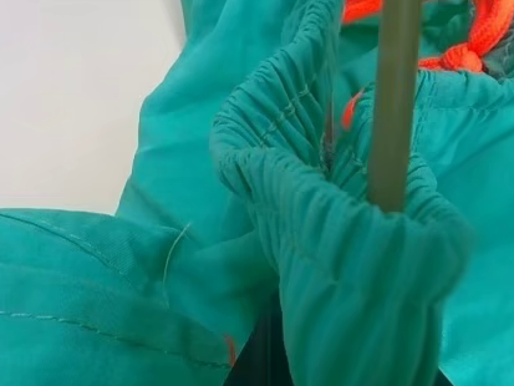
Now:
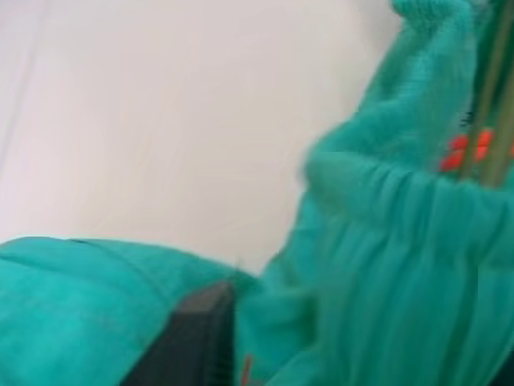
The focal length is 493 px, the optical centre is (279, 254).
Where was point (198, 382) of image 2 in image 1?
on the gripper
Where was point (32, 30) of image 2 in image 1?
out of view
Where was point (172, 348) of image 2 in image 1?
on the gripper
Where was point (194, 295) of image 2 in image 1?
on the gripper
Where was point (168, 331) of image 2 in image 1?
on the gripper
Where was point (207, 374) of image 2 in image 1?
on the gripper
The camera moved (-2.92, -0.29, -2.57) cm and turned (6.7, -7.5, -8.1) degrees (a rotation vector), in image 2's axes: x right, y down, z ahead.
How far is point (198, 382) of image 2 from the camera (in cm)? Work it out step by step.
Match in image 1: it moves with the camera, so can't triangulate
Estimated depth ≈ 6.4 cm
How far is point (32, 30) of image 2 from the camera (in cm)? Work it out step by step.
Match in image 1: out of view, so can't triangulate
Estimated depth ≈ 39.9 cm
